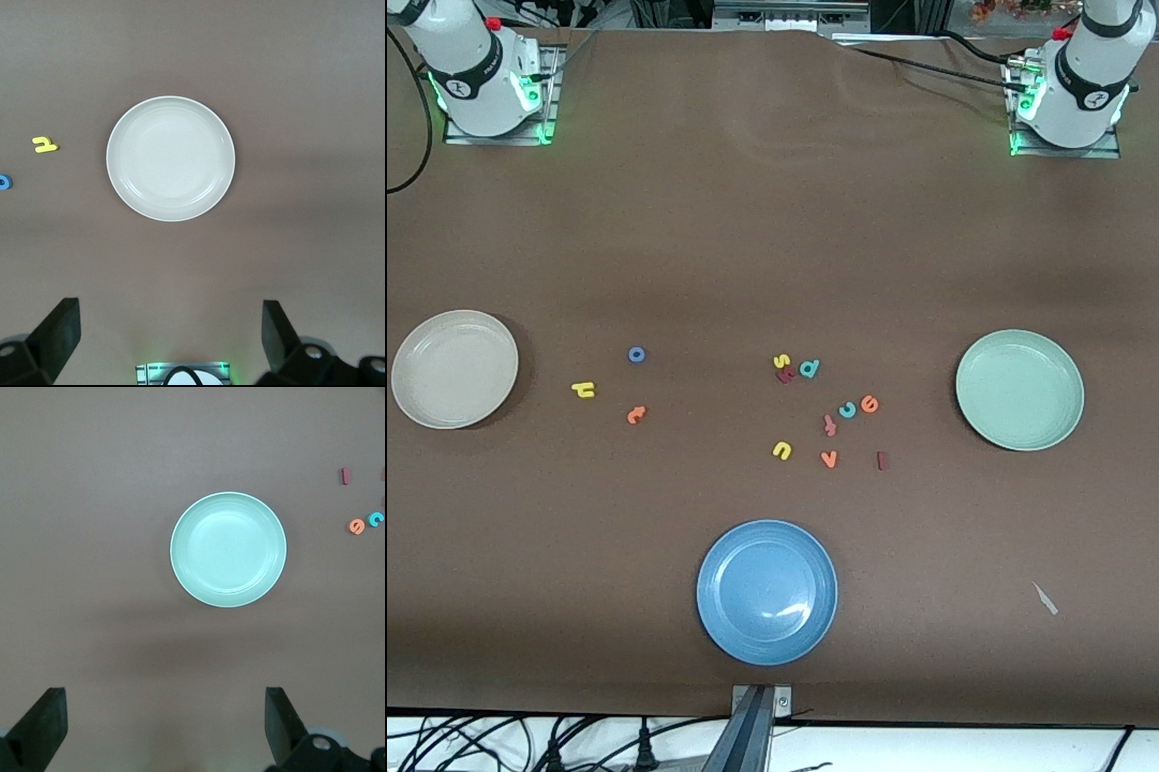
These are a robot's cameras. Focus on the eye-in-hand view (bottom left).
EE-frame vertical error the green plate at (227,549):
up by 5.5 cm
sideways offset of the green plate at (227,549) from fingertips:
right by 7.8 cm
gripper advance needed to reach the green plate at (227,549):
43.2 cm
